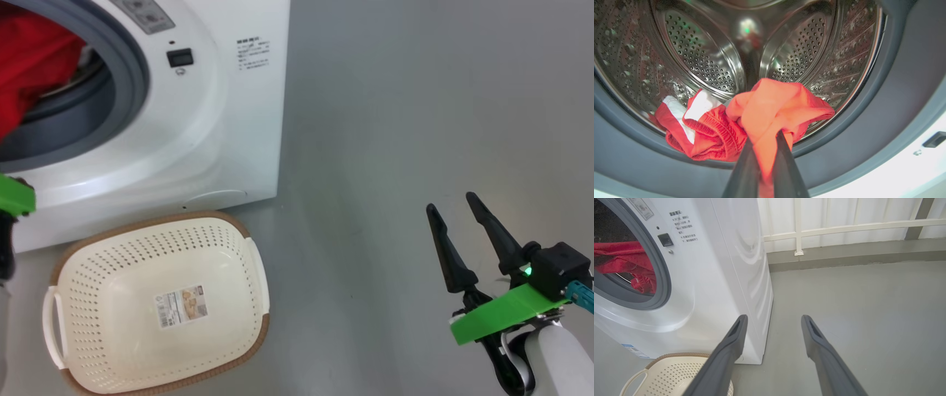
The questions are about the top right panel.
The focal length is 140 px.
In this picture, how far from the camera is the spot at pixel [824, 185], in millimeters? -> 153 mm
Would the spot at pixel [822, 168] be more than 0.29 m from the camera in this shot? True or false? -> false
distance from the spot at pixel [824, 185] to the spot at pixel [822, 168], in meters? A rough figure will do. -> 0.02 m
